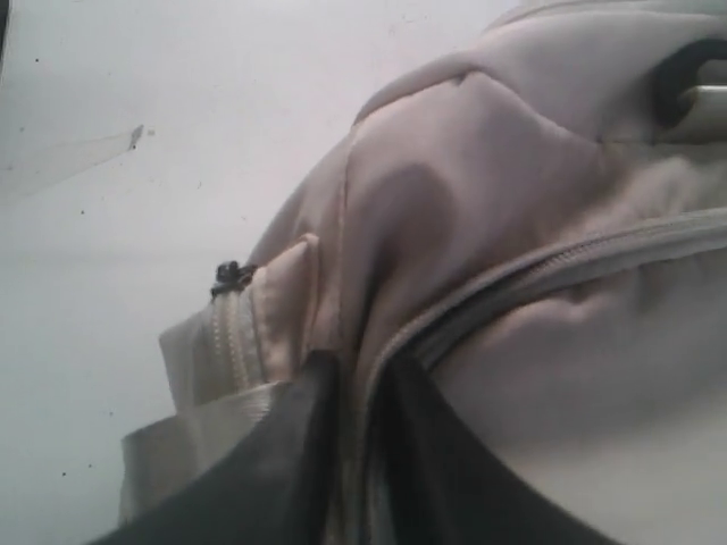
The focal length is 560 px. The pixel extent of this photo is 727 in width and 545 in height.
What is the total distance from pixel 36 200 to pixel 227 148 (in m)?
0.096

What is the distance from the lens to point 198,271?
0.278 metres

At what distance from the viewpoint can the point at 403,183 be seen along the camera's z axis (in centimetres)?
12.1

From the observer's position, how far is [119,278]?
0.270m

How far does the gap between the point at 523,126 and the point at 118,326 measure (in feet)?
0.679

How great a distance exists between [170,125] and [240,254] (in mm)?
85

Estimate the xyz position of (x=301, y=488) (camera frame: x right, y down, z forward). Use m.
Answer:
(-0.007, 0.030, 0.070)

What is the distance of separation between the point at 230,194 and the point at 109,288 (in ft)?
0.246

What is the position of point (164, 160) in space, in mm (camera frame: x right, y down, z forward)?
(-105, -46, 298)

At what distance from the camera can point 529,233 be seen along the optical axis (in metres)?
0.137

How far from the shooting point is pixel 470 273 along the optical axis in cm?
12.5

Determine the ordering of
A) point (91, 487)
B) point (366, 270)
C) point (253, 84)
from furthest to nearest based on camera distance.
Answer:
point (253, 84), point (91, 487), point (366, 270)

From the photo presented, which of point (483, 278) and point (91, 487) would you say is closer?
point (483, 278)

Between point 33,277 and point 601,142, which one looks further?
point 33,277

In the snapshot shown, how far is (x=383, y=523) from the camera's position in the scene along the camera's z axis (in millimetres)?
101

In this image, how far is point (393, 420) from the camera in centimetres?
10.0

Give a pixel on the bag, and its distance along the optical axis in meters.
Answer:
(511, 170), 0.136 meters

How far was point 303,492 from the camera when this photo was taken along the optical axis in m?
0.070
